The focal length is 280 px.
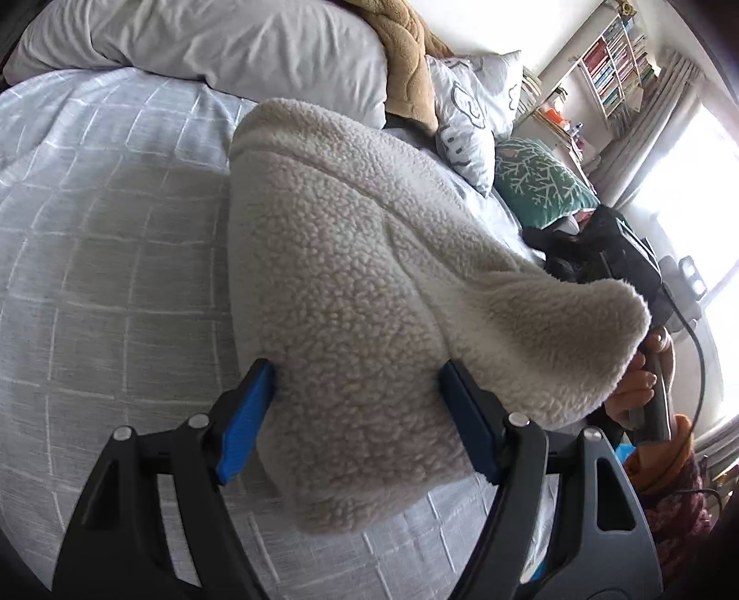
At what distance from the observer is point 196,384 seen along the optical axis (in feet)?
0.521

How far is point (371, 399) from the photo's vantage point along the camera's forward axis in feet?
0.354

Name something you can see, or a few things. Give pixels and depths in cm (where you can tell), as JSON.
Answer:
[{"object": "grey checked bedspread", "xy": [93, 258]}, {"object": "tan blanket", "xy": [407, 60], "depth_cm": 37.2}]

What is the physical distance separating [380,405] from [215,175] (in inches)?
11.30

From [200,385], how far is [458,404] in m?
0.155

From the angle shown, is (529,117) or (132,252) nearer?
(132,252)

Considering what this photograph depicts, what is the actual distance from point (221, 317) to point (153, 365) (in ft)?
0.209

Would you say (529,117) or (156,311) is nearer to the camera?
(156,311)

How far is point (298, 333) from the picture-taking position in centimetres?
11.9

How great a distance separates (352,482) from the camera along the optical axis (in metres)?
0.094

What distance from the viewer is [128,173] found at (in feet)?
0.677

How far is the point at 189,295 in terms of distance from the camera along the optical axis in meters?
0.188

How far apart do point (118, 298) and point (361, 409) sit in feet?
0.614

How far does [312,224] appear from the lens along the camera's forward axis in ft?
0.468

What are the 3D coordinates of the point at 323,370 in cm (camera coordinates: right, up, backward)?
(-1.4, -3.1, -11.2)

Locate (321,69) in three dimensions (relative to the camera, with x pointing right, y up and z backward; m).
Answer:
(-0.055, 0.335, -0.327)

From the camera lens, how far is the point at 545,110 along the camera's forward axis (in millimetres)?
978

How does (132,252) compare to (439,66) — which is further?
(439,66)
